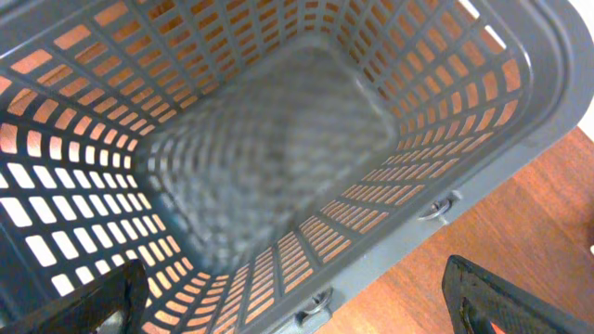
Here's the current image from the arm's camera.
State whether the grey basket at pixel <251, 142> appears left or right of the gripper.

left

What is the distance between the camera and the grey basket at pixel <251, 142>? I need it in centimetres.

45.0

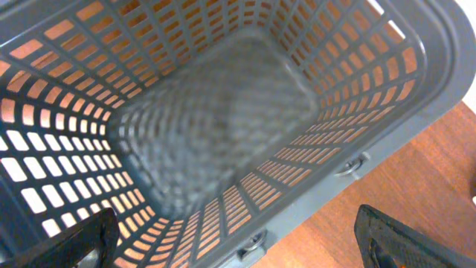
State whether the grey basket at pixel <201, 114> appears left or right of the gripper.

left

What is the distance between the camera and the grey basket at pixel <201, 114>? I need it in centimetres.

45.1

